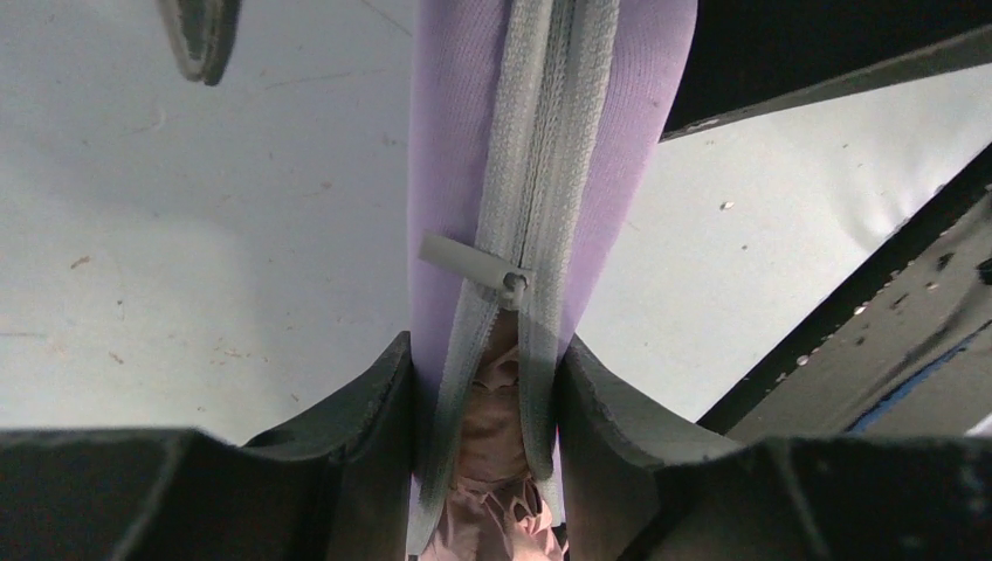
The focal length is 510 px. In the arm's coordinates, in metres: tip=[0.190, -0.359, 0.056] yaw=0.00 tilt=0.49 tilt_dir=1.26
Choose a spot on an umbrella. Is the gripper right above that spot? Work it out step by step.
Umbrella: pixel (487, 462)
Spot straight below the gripper: (494, 345)
Error right in the image ≈ -0.009 m
Error up in the image ≈ -0.003 m
Image right, in the arm's axes = (cos(yaw), sin(yaw)) = (cos(0.00), sin(0.00)) = (1.000, 0.000)
Image up, in the arm's axes = (-sin(yaw), cos(yaw)) = (0.000, 1.000)
Move = error right × image right + error up × image up = -0.009 × (1.000, 0.000) + (-0.003) × (0.000, 1.000) = (-0.009, -0.003) m
Target = tip + move = (0.190, -0.359) + (-0.009, -0.003) = (0.181, -0.362) m
Length of the move = √((-0.009)² + (-0.003)²) = 0.009 m
Lined up (within 0.02 m)? 0.009 < 0.02, so yes
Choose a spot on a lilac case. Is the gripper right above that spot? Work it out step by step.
Lilac case: pixel (462, 129)
Spot straight below the gripper: (494, 345)
Error right in the image ≈ -0.012 m
Error up in the image ≈ 0.066 m
Image right, in the arm's axes = (cos(yaw), sin(yaw)) = (cos(0.00), sin(0.00)) = (1.000, 0.000)
Image up, in the arm's axes = (-sin(yaw), cos(yaw)) = (0.000, 1.000)
Move = error right × image right + error up × image up = -0.012 × (1.000, 0.000) + 0.066 × (0.000, 1.000) = (-0.012, 0.066) m
Target = tip + move = (0.190, -0.359) + (-0.012, 0.066) = (0.178, -0.293) m
Length of the move = √((-0.012)² + 0.066²) = 0.067 m
Lined up (within 0.02 m)? 0.067 ≥ 0.02, so no
